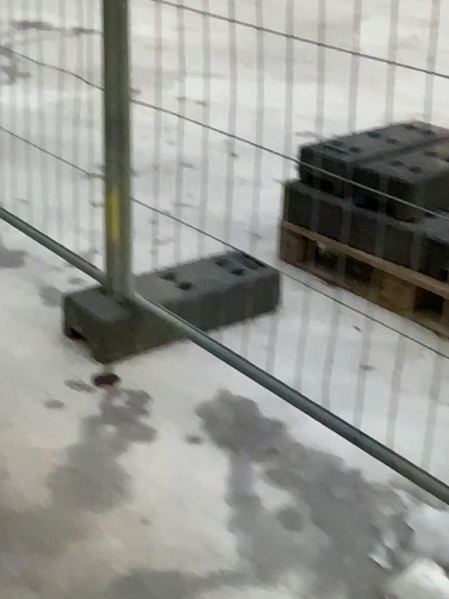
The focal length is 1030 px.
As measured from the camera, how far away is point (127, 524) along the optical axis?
237 centimetres

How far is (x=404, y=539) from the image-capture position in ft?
7.58

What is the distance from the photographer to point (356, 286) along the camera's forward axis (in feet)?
11.3

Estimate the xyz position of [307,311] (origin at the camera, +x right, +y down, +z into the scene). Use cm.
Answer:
(27, 4, 334)

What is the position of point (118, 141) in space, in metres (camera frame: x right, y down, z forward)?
(-0.30, -0.44, 2.87)

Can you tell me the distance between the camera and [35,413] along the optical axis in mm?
2786

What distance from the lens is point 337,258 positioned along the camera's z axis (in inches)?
136

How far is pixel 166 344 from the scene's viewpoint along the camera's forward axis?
10.2 feet

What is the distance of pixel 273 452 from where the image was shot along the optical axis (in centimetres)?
262

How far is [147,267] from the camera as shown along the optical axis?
3490mm

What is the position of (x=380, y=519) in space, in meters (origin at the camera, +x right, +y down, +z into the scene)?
(0.35, 0.50, 2.37)

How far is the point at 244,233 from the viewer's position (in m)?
3.84
